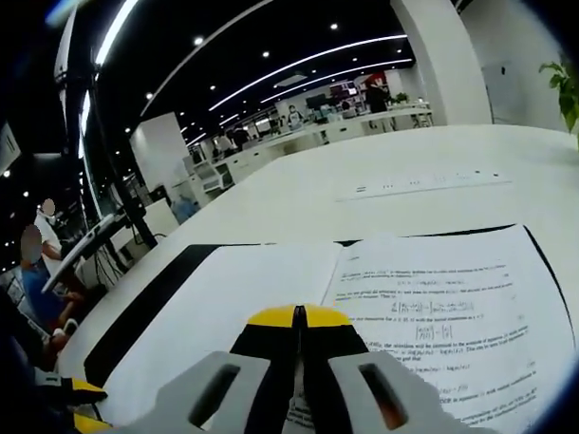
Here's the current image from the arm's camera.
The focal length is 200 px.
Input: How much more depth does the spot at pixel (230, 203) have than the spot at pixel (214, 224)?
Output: around 10.3 cm
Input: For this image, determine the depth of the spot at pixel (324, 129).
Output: around 205.7 cm
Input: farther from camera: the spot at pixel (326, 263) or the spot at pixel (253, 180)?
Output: the spot at pixel (253, 180)
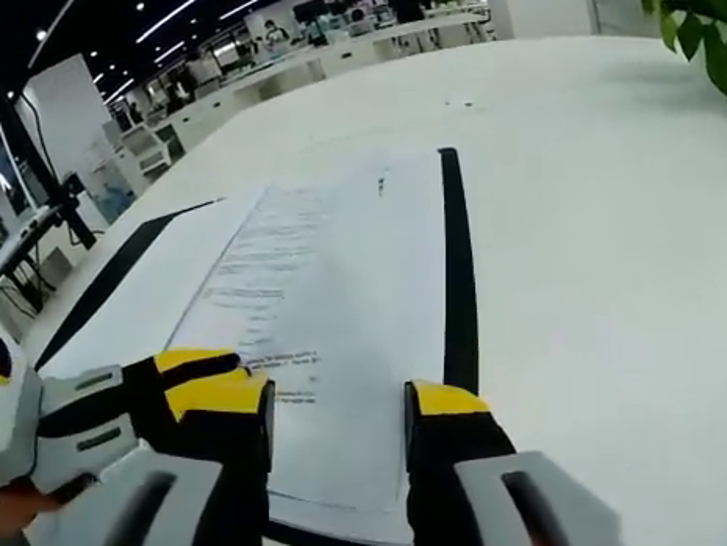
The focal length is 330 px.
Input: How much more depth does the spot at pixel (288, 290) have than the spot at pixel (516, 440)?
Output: around 9.2 cm
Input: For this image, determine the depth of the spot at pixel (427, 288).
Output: around 17.3 cm
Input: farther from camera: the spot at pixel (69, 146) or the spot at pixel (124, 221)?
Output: the spot at pixel (69, 146)
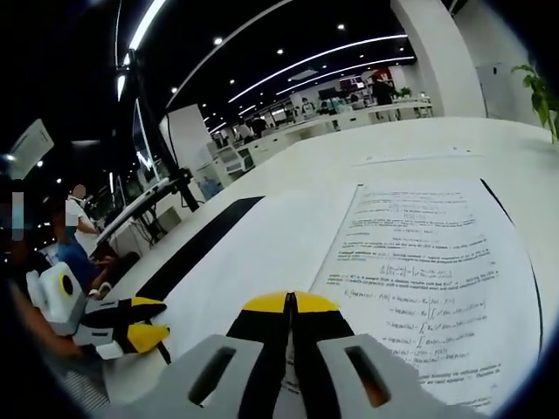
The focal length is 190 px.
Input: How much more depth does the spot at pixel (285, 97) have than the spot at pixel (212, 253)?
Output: around 501.4 cm
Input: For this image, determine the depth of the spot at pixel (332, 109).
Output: around 473.5 cm
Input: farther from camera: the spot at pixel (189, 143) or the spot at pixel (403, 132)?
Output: the spot at pixel (189, 143)
